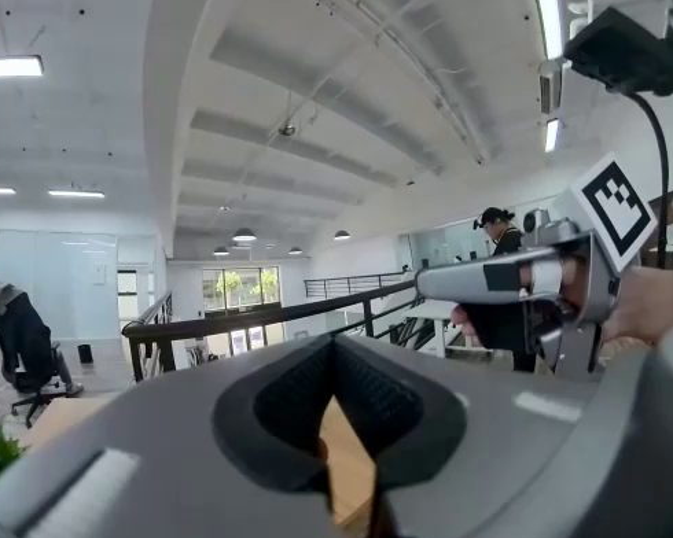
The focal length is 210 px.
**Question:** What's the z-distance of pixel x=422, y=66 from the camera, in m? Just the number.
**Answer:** 1.504

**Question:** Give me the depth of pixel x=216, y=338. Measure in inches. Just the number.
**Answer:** 270.6

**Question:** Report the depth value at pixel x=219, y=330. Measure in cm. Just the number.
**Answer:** 91.7

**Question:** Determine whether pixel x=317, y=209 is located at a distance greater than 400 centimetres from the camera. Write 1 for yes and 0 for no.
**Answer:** 1

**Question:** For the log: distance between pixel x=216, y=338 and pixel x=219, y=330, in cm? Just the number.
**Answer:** 742.4

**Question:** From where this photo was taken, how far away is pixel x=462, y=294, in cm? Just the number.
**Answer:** 14.3

